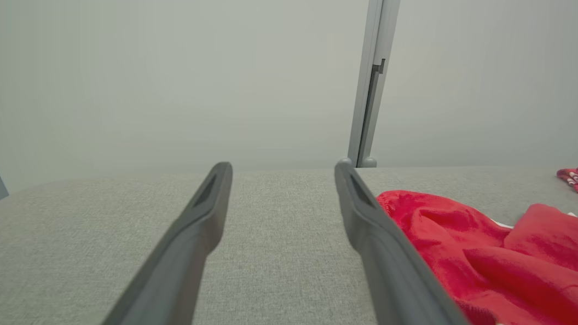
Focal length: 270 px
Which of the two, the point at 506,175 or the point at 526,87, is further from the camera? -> the point at 526,87
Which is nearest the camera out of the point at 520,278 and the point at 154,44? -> the point at 520,278
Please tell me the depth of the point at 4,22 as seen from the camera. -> 54.3 cm
